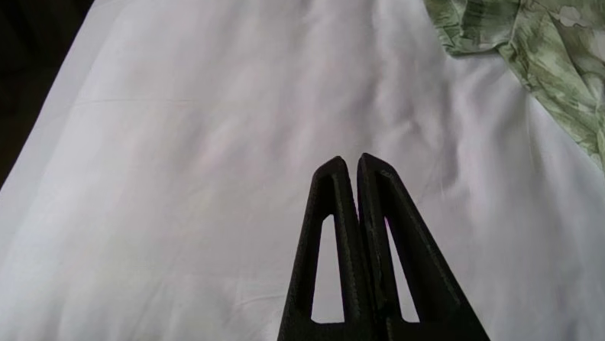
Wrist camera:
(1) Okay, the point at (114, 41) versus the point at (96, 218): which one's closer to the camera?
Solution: the point at (96, 218)
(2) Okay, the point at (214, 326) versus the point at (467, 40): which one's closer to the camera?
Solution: the point at (214, 326)
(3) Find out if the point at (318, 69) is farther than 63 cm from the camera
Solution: no
